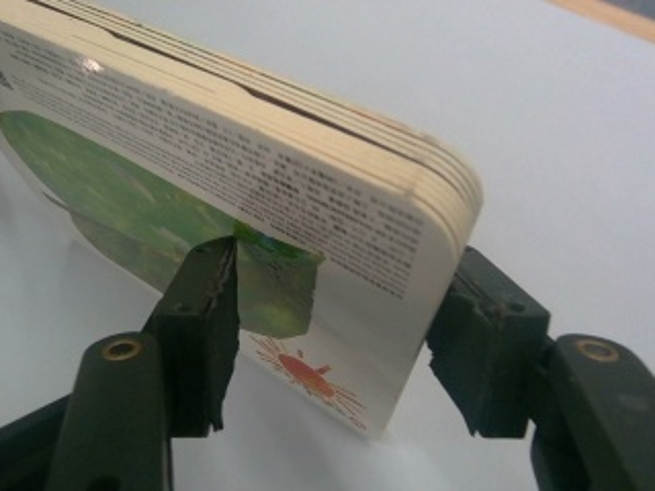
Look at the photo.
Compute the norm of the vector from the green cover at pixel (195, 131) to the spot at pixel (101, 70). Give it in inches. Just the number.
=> 0.9
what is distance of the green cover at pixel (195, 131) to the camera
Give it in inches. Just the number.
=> 3.0
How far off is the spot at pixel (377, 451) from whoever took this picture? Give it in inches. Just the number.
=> 6.4
